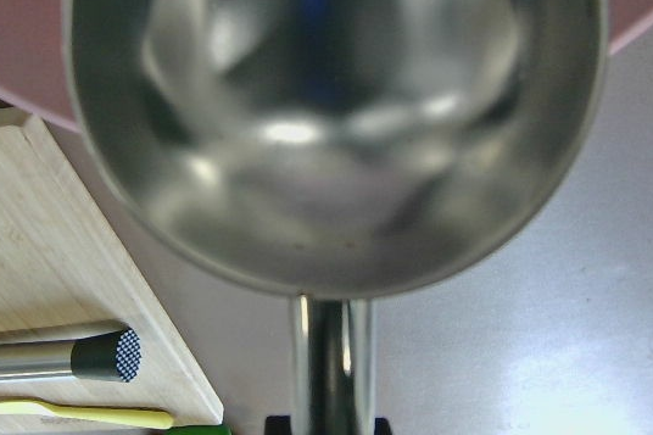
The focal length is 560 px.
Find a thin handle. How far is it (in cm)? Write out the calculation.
Pixel: (331, 330)
Endpoints: (295, 364), (372, 364)
Size in the image = 372 - 295 = 77 px
Real size ≈ 1.5 cm
Depth = focal length × real size / size in the image = 560 × 1.5 / 77 = 10.9 cm
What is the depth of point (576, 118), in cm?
10.8
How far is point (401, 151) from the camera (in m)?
0.114
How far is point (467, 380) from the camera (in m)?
0.427
